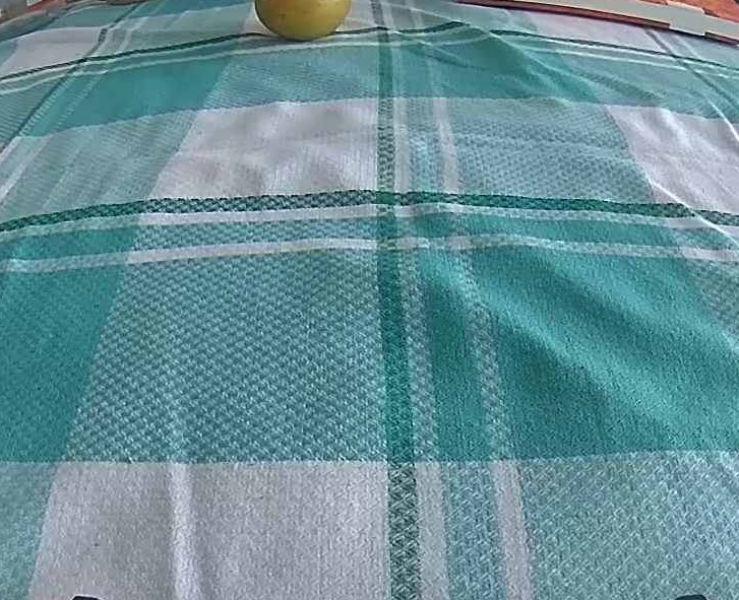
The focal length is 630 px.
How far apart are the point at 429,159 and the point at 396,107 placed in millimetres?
46

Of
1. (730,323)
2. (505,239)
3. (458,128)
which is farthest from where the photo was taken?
(458,128)

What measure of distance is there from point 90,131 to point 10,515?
19.0 cm

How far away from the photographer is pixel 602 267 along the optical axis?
0.175m

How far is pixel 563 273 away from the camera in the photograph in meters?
0.173

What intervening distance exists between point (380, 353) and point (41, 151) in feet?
0.635

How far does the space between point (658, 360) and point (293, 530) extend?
0.100m

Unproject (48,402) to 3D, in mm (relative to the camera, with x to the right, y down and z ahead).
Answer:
(-82, 23, 143)

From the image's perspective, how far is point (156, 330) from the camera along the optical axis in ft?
0.526

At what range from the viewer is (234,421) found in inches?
5.42

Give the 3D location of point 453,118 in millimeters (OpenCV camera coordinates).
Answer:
(33, -73, 242)

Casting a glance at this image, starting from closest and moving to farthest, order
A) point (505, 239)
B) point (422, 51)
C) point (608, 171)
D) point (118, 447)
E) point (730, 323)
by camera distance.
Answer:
point (118, 447) → point (730, 323) → point (505, 239) → point (608, 171) → point (422, 51)

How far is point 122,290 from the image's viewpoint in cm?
17.3

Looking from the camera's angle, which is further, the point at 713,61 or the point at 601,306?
the point at 713,61

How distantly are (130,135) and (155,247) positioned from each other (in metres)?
0.088

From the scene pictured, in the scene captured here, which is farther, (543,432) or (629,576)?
(543,432)

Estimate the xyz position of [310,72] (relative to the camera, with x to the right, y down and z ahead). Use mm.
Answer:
(-28, -109, 284)

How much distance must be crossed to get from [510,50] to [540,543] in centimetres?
26.1

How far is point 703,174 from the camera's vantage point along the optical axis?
0.713ft

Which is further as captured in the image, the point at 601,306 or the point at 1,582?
the point at 601,306

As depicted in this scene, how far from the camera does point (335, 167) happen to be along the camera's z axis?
215 mm

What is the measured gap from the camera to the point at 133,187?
213 millimetres

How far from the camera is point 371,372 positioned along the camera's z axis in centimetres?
14.8
